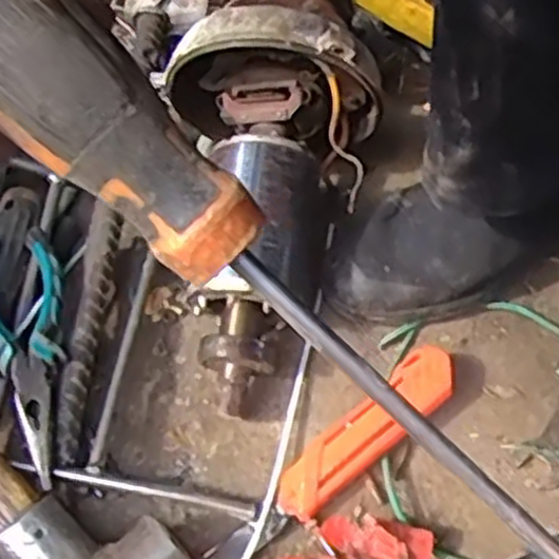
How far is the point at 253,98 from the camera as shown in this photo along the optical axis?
53.4 cm

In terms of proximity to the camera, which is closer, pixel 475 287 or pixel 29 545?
pixel 29 545

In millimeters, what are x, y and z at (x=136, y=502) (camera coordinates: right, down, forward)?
(-81, 126, 470)

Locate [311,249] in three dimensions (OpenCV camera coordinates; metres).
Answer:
(0.021, -0.020, 0.523)

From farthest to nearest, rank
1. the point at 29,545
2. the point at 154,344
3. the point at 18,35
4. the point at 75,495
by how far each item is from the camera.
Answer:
the point at 154,344 > the point at 75,495 > the point at 29,545 > the point at 18,35

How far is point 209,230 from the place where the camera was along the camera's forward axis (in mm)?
174

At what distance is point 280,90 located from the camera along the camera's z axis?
52.8 centimetres

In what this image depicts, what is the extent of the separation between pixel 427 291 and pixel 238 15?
0.701 ft

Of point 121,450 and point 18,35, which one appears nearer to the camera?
point 18,35

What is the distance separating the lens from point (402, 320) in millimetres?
537

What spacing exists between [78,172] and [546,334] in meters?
0.444

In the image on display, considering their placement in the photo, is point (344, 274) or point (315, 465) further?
point (344, 274)

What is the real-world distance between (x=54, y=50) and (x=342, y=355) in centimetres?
9.4

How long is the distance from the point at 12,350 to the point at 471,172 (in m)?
0.276

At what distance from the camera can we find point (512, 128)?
1.341 feet

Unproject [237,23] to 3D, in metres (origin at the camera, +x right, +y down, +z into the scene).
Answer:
(-0.026, -0.158, 0.489)

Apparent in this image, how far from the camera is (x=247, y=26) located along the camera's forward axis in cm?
48.6

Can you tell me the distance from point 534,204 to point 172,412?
0.251 meters

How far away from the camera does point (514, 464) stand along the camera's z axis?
0.496 meters

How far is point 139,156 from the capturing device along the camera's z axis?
0.562ft

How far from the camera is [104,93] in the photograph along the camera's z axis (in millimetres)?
167

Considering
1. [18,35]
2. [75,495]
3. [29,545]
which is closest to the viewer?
[18,35]

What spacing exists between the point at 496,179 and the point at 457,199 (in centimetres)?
2.4
